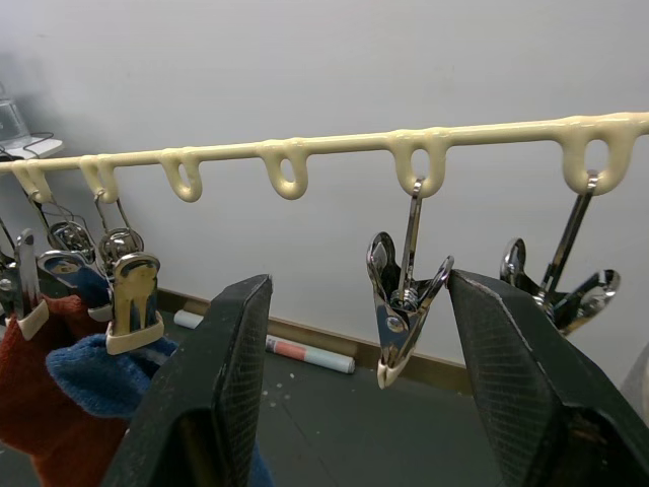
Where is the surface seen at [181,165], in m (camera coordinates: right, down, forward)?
(-0.055, -0.028, 0.148)

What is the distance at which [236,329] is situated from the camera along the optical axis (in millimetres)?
75

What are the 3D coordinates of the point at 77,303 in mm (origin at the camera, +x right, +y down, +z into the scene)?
(-119, 30, 187)

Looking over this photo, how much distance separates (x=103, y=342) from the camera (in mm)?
167

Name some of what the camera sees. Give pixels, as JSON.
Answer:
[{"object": "clip hanger", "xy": [335, 143]}]

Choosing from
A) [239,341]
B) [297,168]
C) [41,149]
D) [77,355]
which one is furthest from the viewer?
[41,149]

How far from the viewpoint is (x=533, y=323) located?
7.3cm

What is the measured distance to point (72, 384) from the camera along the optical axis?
0.168m

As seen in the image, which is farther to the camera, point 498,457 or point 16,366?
point 16,366

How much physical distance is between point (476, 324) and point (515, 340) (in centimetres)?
2.0

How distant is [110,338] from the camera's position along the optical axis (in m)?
0.160

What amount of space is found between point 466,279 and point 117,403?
0.526ft

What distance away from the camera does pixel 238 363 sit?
0.071 metres

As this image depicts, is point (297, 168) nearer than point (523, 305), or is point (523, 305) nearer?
point (523, 305)

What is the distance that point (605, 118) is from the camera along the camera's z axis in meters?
0.095

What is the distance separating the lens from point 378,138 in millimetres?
114

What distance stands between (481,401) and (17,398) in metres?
0.210

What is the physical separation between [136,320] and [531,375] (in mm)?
151
